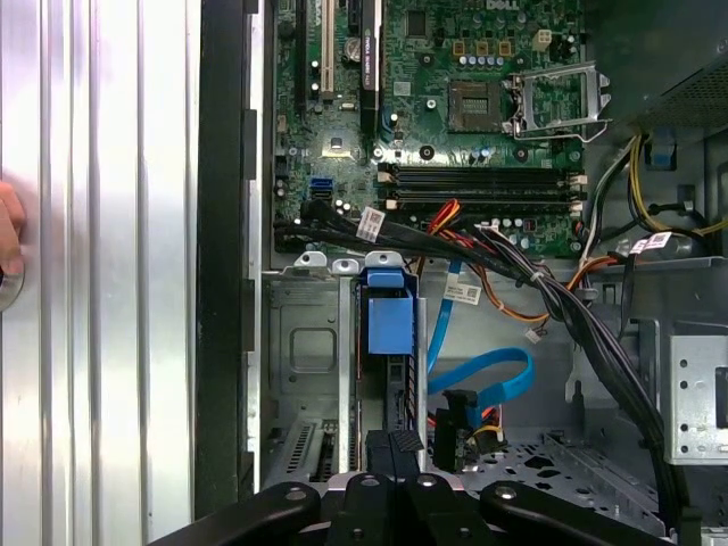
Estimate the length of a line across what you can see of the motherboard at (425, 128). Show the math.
Physical span ≈ 20.2 cm
Edges: (274, 128), (535, 128)
Apparent span = 535 - 274 = 261 px
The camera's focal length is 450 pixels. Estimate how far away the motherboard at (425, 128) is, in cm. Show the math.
Depth = focal length · physical span / apparent span = 450 · 20.2 / 261 = 34.8 cm
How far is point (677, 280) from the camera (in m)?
0.251
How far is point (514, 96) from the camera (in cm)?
35.4
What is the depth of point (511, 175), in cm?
34.9
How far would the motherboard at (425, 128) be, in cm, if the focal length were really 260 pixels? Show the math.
Depth = focal length · physical span / apparent span = 260 · 20.2 / 261 = 20.1 cm
